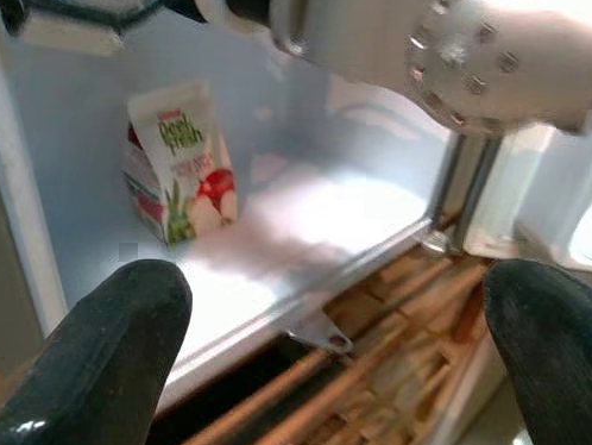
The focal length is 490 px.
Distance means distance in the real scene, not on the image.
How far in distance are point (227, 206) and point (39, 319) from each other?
8.33 inches

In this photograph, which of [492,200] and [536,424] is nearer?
[536,424]

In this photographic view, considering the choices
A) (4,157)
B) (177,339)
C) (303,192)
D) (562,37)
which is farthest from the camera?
(303,192)

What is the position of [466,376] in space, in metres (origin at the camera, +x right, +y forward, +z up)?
(0.257, 0.717, -0.233)

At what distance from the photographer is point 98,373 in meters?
0.06

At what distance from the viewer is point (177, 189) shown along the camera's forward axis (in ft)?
1.22

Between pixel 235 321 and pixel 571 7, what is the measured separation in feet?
0.85

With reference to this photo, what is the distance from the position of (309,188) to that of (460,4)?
33.3cm

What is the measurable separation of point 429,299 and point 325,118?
22.5cm

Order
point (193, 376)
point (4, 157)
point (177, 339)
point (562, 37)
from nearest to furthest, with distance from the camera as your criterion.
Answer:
point (177, 339), point (562, 37), point (4, 157), point (193, 376)

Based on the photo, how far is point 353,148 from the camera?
0.52 meters

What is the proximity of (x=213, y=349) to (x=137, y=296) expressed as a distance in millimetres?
248

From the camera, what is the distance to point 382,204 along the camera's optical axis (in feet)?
1.55

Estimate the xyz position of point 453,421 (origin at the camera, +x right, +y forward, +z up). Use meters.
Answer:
(0.267, 0.802, -0.339)

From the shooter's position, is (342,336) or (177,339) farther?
(342,336)

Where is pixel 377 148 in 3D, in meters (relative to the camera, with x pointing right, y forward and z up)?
(0.083, 0.498, 0.075)

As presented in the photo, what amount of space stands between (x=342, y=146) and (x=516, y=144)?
183 millimetres

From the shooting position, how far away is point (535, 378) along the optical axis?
82mm

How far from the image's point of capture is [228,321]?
0.33m

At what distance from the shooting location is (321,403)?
0.32 m

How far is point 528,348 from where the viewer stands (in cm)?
8.4

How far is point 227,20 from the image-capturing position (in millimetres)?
205

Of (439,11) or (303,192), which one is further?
(303,192)
